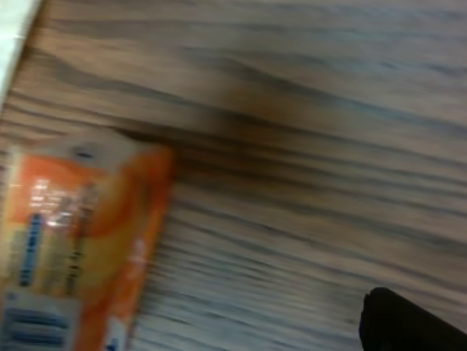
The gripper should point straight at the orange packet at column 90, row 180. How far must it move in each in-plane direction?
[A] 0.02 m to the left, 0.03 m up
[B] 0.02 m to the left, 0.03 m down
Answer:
A
